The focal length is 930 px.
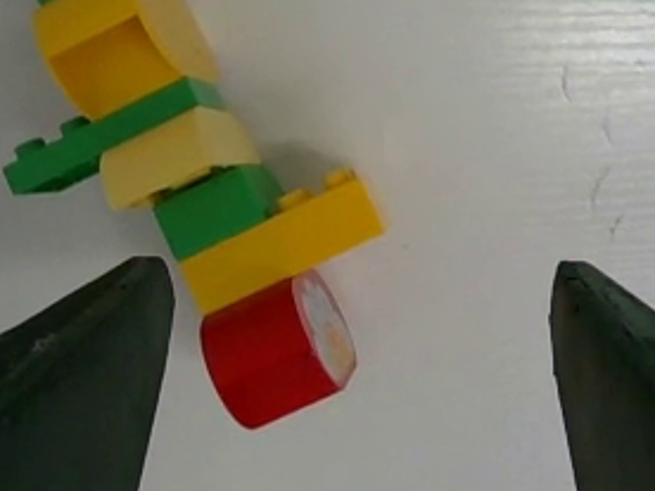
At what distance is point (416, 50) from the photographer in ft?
1.037

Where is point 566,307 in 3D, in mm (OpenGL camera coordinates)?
(36, -9, -138)

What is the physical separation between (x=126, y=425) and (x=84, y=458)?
0.018 metres

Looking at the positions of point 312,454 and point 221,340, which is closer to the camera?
point 221,340

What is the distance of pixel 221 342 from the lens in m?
0.281

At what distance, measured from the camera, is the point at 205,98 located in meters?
0.285

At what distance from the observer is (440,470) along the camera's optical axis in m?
0.361

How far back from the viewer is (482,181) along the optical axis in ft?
1.075

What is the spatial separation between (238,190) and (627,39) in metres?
0.144

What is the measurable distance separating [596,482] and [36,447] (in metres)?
0.069

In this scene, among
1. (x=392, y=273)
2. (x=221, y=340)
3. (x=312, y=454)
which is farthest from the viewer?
(x=312, y=454)

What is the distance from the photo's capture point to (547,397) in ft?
1.149

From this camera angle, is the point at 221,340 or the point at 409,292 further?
the point at 409,292

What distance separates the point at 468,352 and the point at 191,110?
0.471 feet

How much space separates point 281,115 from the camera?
32.5 centimetres

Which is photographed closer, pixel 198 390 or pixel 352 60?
pixel 352 60

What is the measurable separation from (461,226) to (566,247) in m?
0.039

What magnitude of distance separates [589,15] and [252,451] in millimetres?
204

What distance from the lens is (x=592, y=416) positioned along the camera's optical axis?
0.122m

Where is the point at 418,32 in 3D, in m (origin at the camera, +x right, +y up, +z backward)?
(0.032, 0.074, -0.314)

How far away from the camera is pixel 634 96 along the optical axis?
0.316m

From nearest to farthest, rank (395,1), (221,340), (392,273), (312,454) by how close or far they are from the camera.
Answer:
(221,340)
(395,1)
(392,273)
(312,454)

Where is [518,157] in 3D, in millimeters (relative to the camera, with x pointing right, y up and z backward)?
(68, 31, -325)
